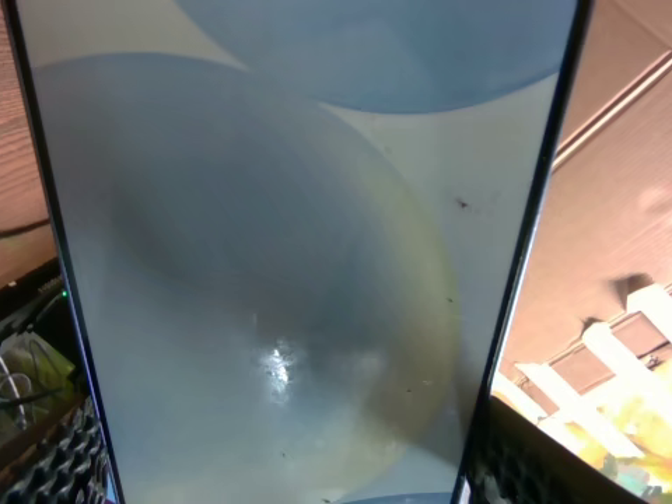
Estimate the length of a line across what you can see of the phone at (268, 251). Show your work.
Real size ≈ 7.4 cm
Endpoints: (59, 251), (527, 251)
Size in the image = 527 − 59 = 468 px
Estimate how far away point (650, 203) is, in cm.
73.3
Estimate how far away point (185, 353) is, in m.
0.080
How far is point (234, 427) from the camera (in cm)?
8.7
